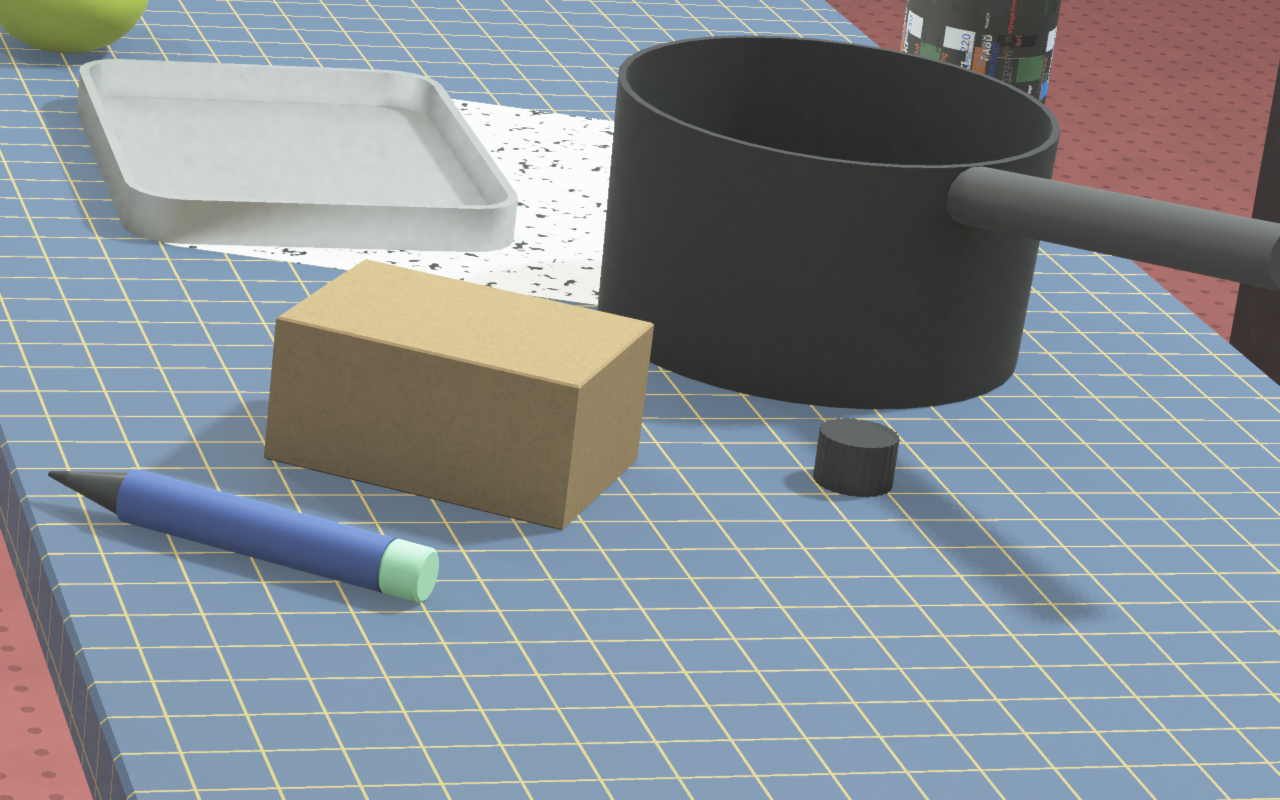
Operator: In this picture, how far from the camera is the pot at (854, 237), in metres?
Robot: About 1.42 m.
Operator: How much farther from the camera is the tray at (291, 157) than the marker at (261, 531), in metres?
Robot: About 0.41 m.
Operator: what is distance of the surface at (478, 108) to the camera
Measure in metres.
Robot: About 1.76 m.
Operator: What distance is the cap at (856, 457) from the camera at, in metres?
Robot: About 1.36 m.
Operator: Along the viewing direction, how far away is the surface at (475, 701), in metres?
Robot: About 1.17 m.
